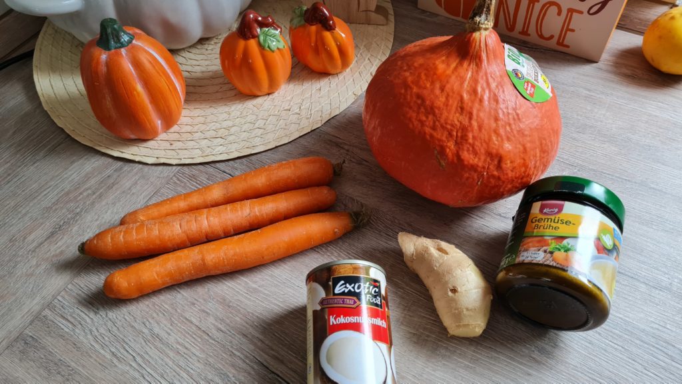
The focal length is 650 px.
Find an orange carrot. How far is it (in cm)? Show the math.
Pixel: (230, 253)
Edges: (106, 288), (365, 216)
Apparent size = sqrt((365 - 106)^2 + (288 - 216)^2) = 269 px
Physical size ≈ 19.8 cm
Depth = focal length * physical size / apparent size = 650 * 19.8 / 269 = 47.8 cm
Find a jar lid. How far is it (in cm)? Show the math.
Pixel: (580, 191)
Edges: (531, 184), (624, 206)
Apparent size = sqrt((624 - 531)^2 + (206 - 184)^2) = 96 px
Physical size ≈ 6.3 cm
Depth = focal length * physical size / apparent size = 650 * 6.3 / 96 = 42.7 cm
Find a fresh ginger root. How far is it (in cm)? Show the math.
Pixel: (449, 283)
Edges: (404, 232), (483, 328)
Apparent size = sqrt((483 - 404)^2 + (328 - 232)^2) = 124 px
Physical size ≈ 8.5 cm
Depth = focal length * physical size / apparent size = 650 * 8.5 / 124 = 44.6 cm
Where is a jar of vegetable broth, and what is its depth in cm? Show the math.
Pixel: (563, 254)
Edges: (547, 327), (579, 177)
Apparent size = sqrt((579 - 547)^2 + (327 - 177)^2) = 153 px
Physical size ≈ 9.8 cm
Depth = focal length * physical size / apparent size = 650 * 9.8 / 153 = 41.6 cm
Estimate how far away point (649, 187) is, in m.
0.516
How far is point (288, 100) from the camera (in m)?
0.595
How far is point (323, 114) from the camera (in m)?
0.581
